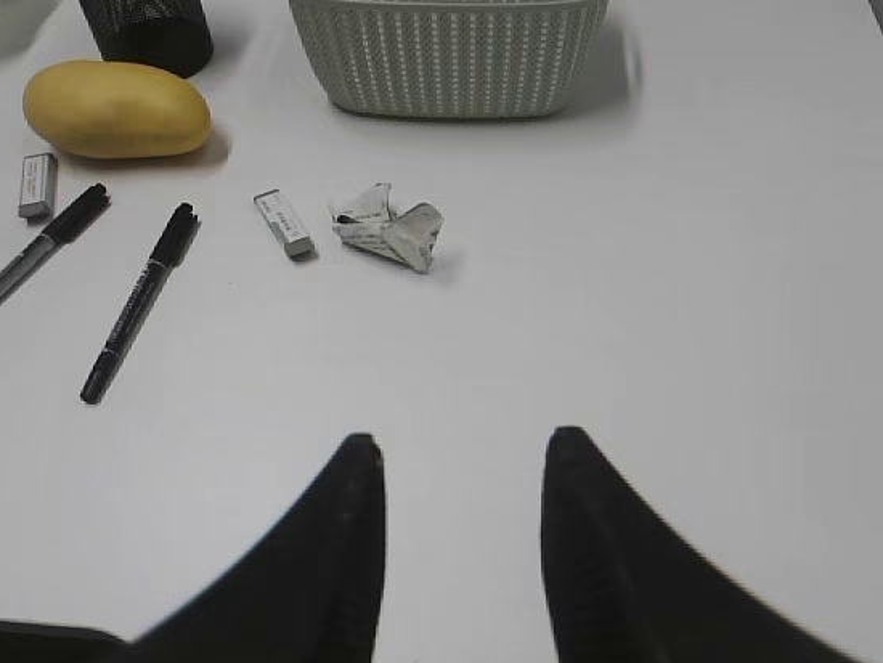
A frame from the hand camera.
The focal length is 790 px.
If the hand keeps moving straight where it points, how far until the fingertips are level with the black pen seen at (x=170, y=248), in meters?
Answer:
0.337
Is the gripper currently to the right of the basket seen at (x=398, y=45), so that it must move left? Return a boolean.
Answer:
true
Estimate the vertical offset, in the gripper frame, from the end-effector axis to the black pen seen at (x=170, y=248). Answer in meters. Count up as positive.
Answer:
-0.071
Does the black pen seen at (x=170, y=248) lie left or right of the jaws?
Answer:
left
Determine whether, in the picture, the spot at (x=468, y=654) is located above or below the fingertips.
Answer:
below
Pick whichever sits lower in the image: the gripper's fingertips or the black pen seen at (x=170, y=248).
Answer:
the gripper's fingertips
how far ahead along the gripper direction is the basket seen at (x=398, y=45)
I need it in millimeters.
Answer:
412
